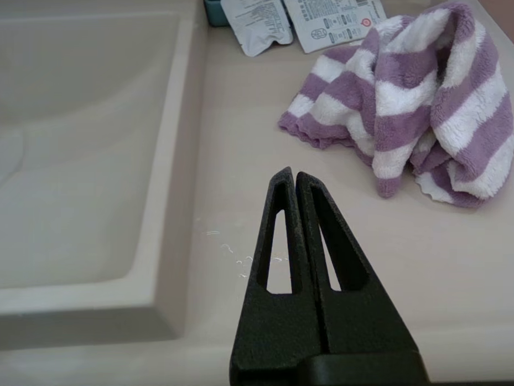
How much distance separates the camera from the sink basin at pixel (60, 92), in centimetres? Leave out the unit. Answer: 42.4
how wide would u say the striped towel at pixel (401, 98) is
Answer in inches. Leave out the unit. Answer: 6.9
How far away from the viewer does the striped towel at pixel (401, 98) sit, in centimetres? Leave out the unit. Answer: 26.4
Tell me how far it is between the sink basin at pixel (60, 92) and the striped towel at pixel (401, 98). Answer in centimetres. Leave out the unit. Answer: 38.9
